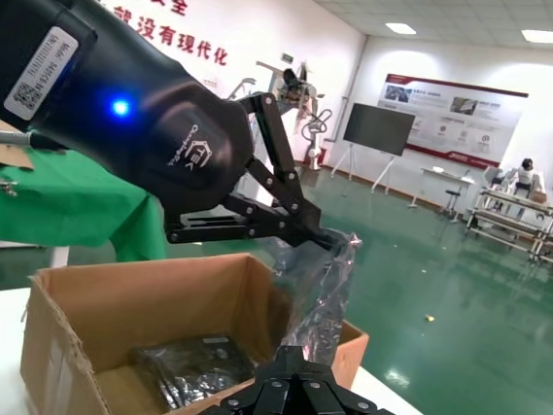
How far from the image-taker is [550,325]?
3.249 m

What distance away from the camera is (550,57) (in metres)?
6.310

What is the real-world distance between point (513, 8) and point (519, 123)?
1872 millimetres

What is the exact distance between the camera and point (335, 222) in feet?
15.197

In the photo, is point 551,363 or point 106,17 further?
point 551,363

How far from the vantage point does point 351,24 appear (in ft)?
26.784

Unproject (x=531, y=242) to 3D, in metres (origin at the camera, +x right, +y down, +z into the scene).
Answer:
(3.918, 0.540, 5.860)

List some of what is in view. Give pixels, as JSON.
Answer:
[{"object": "packaging", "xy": [325, 292]}]

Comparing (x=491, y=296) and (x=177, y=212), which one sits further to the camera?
(x=491, y=296)

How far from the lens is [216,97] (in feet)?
0.730

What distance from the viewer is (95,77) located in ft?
0.590

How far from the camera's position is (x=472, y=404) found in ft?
6.255

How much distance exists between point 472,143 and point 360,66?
3035 millimetres

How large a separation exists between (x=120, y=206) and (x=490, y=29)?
7.062 m

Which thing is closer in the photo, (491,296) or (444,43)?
(491,296)

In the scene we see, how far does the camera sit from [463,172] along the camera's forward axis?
22.727 feet

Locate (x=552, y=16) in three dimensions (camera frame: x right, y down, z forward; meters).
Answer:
(3.830, -2.658, 5.361)

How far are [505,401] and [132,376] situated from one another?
7.256ft
